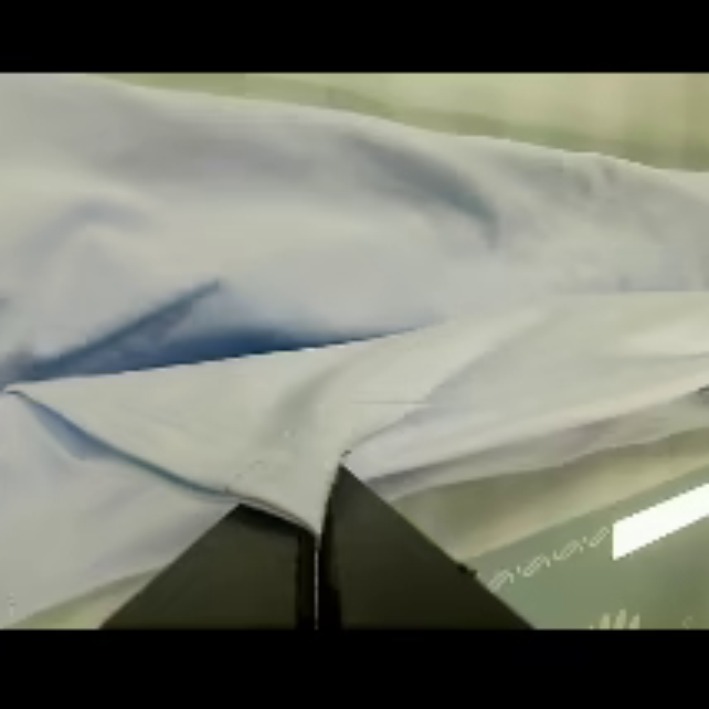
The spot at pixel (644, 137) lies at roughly 509mm from the camera.
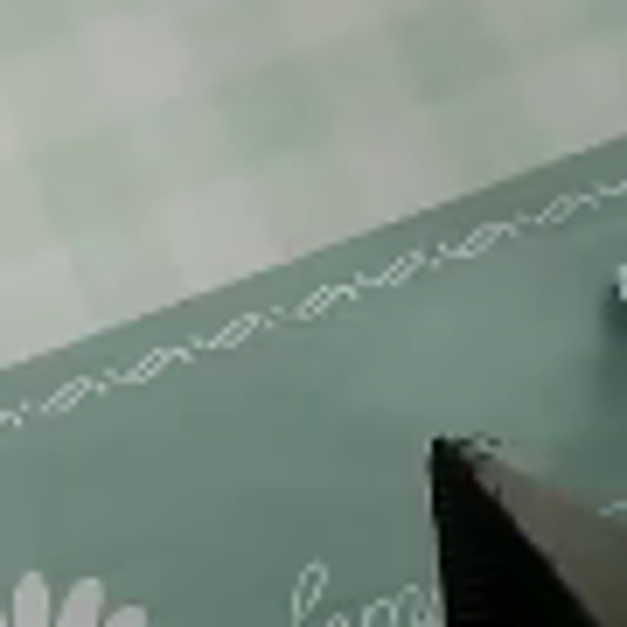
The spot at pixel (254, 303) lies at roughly 649mm from the camera.
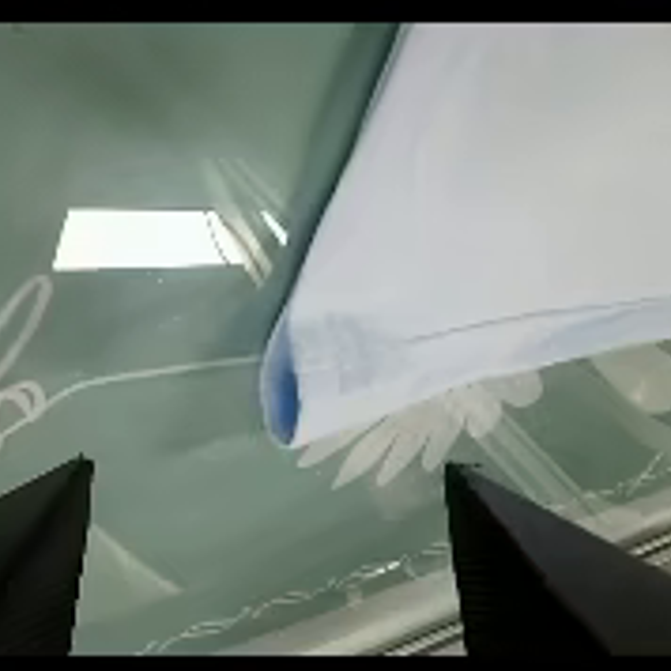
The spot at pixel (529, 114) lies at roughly 209mm from the camera.
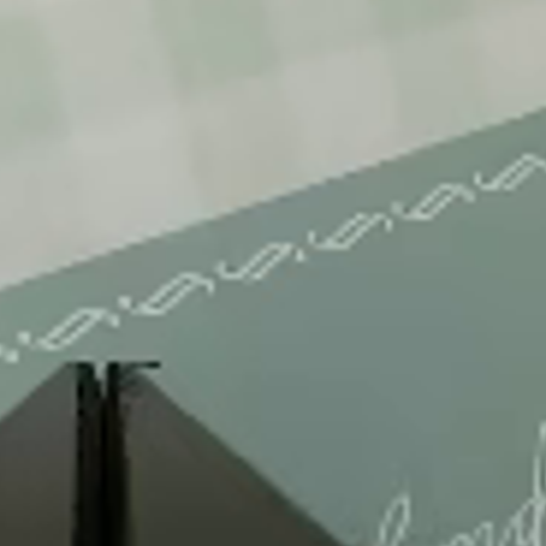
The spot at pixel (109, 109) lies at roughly 438mm from the camera.
